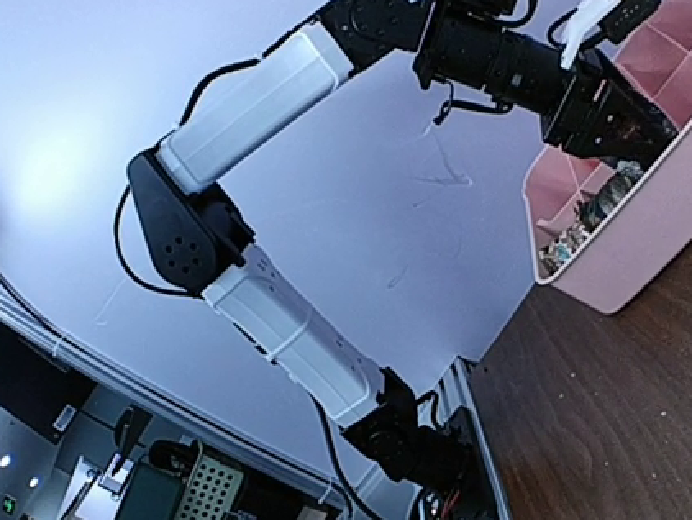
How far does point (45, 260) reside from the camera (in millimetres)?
765

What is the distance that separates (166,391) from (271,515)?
0.875ft

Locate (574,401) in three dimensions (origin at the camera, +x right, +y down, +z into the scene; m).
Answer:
(0.211, 0.127, 0.470)

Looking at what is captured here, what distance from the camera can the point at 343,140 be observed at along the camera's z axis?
2.322 ft

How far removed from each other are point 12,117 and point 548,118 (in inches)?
28.24

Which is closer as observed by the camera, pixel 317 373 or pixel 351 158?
pixel 317 373

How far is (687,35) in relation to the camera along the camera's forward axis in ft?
1.48

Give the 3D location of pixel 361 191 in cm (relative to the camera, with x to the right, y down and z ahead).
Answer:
(2.0, -9.0, 72.6)

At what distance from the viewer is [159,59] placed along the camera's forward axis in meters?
0.68

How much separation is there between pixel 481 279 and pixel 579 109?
39.0 centimetres

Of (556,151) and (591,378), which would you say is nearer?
(591,378)

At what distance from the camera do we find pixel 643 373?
40.0 cm

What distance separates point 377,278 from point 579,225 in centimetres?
33.7

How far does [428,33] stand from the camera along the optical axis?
39.3 centimetres

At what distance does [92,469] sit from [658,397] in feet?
15.76

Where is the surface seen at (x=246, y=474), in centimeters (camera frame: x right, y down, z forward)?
(-15.8, 34.5, 84.0)

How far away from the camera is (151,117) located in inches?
27.63

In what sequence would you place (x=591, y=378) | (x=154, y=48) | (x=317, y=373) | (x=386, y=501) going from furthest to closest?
(x=386, y=501) > (x=154, y=48) > (x=317, y=373) > (x=591, y=378)

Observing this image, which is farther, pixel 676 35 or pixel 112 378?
pixel 112 378

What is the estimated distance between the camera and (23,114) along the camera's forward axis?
70.0cm

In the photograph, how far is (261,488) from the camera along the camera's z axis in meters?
0.84

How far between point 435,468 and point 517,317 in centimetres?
22.4

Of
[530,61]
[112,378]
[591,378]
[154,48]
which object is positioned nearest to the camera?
[530,61]
